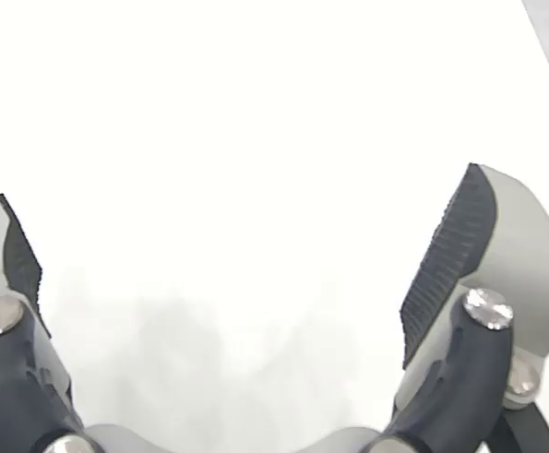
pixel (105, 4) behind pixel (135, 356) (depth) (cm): 7
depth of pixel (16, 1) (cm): 25
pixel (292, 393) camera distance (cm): 20
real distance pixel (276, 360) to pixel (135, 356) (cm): 6
